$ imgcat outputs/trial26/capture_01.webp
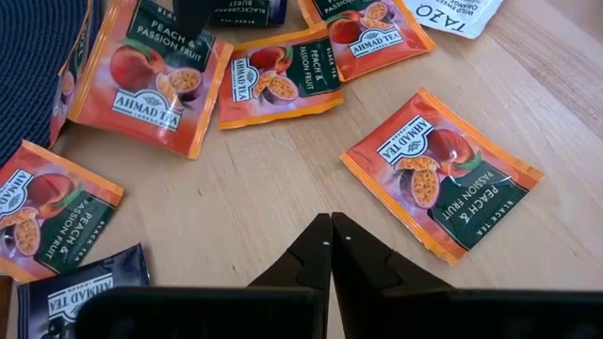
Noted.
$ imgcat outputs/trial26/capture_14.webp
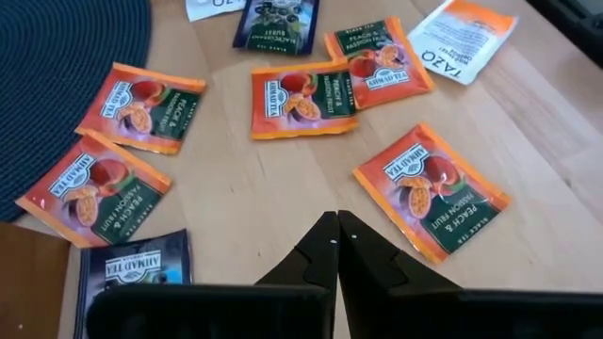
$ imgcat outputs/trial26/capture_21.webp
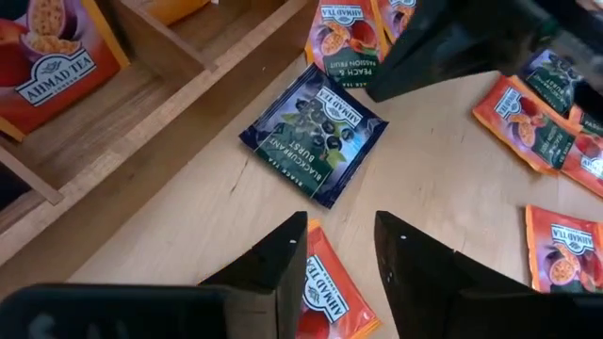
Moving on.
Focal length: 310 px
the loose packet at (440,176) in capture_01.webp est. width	7 centimeters
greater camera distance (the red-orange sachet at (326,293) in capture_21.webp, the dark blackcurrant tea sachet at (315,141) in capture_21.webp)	The dark blackcurrant tea sachet
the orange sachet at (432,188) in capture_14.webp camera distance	19 centimeters
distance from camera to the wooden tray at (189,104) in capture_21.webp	12 centimeters
